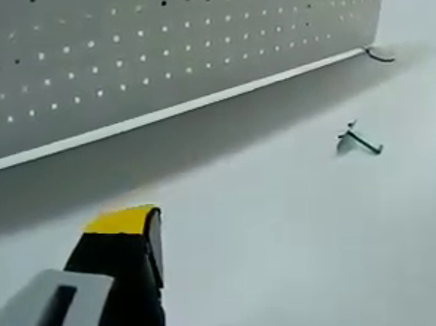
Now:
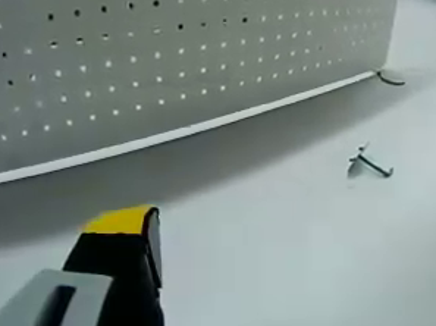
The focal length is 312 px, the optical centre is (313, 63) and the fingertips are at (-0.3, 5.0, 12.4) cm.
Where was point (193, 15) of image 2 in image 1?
out of view
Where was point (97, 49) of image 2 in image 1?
[81, 29]
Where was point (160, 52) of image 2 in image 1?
[144, 30]
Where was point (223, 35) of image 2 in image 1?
[208, 12]
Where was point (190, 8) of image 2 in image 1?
out of view
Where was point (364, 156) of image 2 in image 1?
[353, 132]
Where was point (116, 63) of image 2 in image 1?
[100, 43]
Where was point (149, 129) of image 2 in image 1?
[135, 110]
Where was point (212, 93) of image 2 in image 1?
[197, 71]
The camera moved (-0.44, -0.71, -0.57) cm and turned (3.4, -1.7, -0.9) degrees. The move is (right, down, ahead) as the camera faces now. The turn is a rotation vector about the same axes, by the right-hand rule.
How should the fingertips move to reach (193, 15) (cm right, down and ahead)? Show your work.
Same point in image 1: out of view, so can't triangulate
Depth ≈ 29.3 cm
Right of the camera ≈ -12.0 cm
Down from the camera ≈ -4.8 cm
Offset = (right, down, depth) - fingertips = (-12.0, -4.8, 29.3) - (-0.3, 5.0, 12.4) = (-11.7, -9.8, 16.9) cm
Is that point where the fingertips would close? no
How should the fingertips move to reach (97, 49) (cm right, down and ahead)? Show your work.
Same point in image 1: (81, 29)
Lens distortion: too large to triangulate
Depth ≈ 23.2 cm
Right of the camera ≈ -19.5 cm
Down from the camera ≈ -1.3 cm
Offset = (right, down, depth) - fingertips = (-19.5, -1.3, 23.2) - (-0.3, 5.0, 12.4) = (-19.2, -6.3, 10.8) cm
Is that point where the fingertips would close? no
